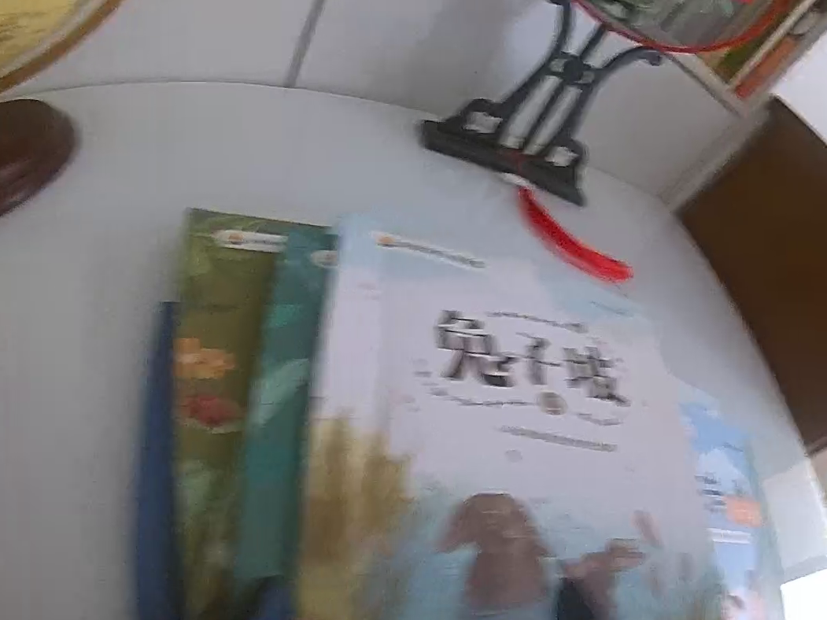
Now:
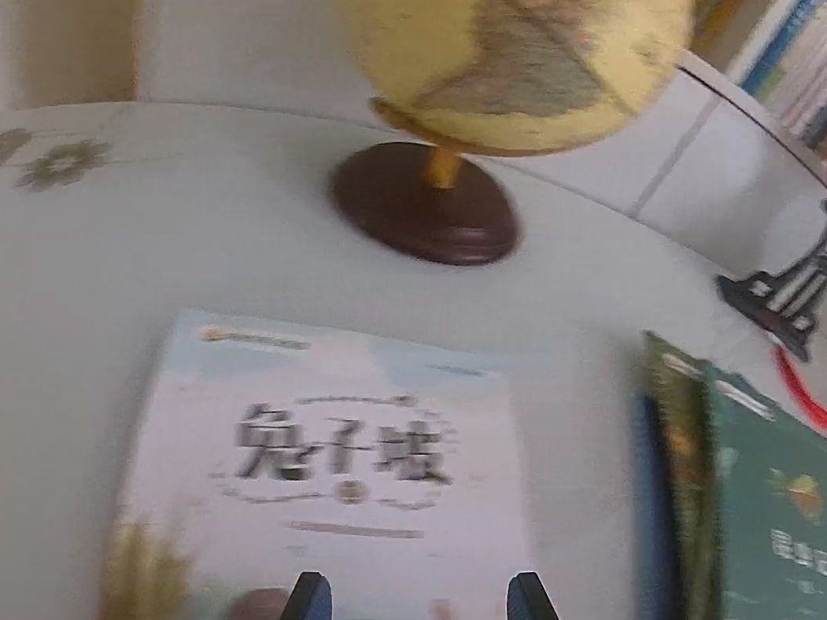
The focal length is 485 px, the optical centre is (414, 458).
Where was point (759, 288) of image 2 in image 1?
[481, 122]
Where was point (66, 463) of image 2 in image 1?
out of view
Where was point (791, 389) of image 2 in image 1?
[550, 240]
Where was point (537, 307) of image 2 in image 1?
[51, 238]
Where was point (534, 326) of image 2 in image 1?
[34, 266]
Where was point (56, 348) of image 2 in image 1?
out of view
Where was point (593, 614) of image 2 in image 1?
out of view
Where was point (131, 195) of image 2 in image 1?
out of view
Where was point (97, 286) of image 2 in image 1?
out of view
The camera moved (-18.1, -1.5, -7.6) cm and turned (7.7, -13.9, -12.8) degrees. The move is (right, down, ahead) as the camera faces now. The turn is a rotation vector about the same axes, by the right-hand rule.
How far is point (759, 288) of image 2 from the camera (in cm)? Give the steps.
Match in image 1: (481, 122)
Lens distortion: too large to triangulate
Depth ≈ 39.2 cm
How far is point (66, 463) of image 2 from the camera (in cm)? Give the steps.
Match in image 1: out of view, so can't triangulate
Depth ≈ 16.4 cm
